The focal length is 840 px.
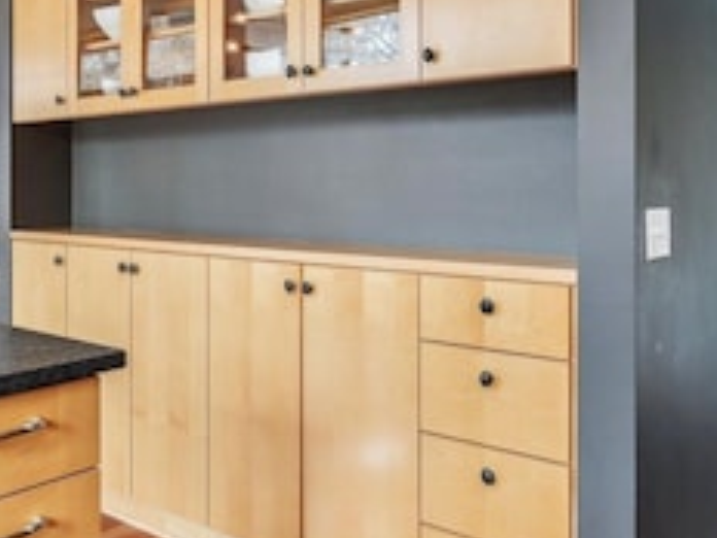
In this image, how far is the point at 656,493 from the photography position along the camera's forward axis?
202cm

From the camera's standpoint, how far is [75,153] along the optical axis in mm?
3574

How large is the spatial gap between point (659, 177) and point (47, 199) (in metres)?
2.52

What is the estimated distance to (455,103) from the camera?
8.14 feet

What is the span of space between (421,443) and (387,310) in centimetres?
34

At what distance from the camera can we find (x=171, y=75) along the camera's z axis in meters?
2.78

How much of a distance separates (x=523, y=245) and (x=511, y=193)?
0.15 metres

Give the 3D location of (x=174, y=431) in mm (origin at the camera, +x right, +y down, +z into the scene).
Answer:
(-613, 517, 2810)

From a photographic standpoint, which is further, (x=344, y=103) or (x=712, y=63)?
(x=344, y=103)

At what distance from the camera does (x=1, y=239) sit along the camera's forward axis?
3.37 m

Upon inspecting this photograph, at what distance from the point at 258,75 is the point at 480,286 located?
101 cm

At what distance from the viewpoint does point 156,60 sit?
282 centimetres

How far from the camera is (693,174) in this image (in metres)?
2.20

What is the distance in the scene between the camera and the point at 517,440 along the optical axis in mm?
2044

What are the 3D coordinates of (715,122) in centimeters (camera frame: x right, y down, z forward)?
(98, -42, 235)

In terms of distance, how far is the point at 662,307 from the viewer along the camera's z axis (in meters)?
2.02

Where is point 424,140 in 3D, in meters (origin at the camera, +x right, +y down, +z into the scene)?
(0.20, -0.41, 2.58)

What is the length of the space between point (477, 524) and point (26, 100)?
7.74 feet

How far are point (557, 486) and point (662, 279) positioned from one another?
53 centimetres
